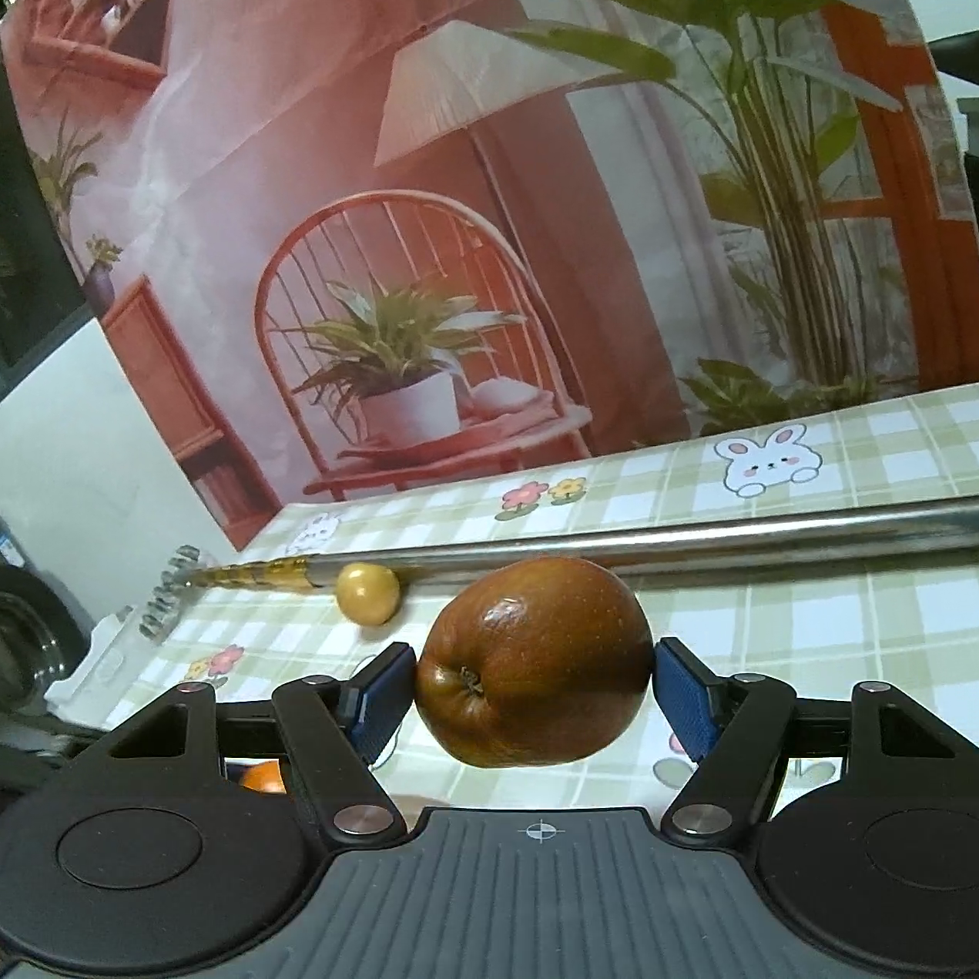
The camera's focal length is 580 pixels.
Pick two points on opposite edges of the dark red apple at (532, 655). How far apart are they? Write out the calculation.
True size ≈ 5.0 cm
Opposite edges: (529, 558), (537, 766)
Size in the image = √((537 - 529)² + (766 - 558)²) = 208 px
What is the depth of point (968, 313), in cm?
47.3
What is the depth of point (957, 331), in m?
0.49
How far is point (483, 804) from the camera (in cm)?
25.0
